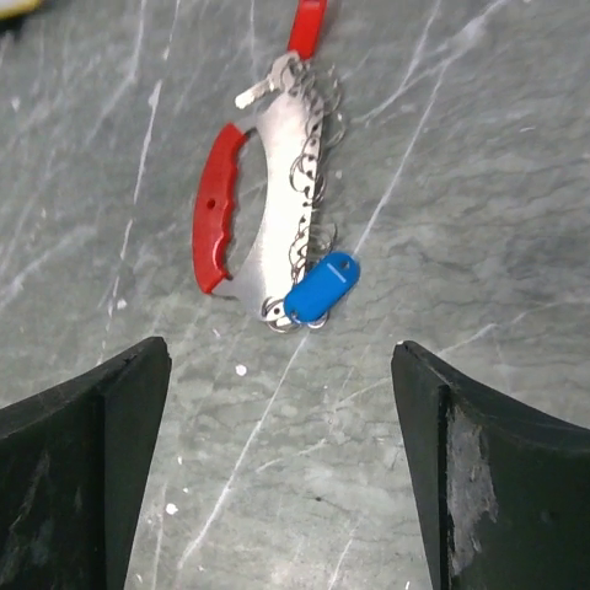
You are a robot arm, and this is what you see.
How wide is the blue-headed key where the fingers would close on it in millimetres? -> Around 23 millimeters, I'd say.
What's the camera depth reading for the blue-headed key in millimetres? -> Roughly 267 millimeters from the viewpoint.
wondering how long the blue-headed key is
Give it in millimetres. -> Approximately 48 millimeters.
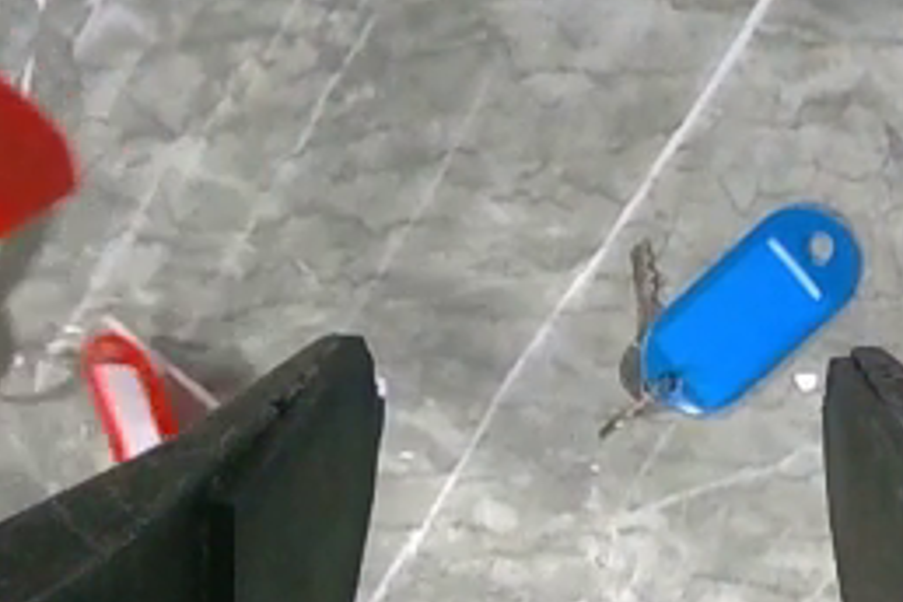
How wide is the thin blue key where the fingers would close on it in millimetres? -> Around 23 millimeters, I'd say.
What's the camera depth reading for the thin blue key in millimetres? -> Roughly 258 millimeters from the viewpoint.
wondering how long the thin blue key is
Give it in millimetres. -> Approximately 49 millimeters.
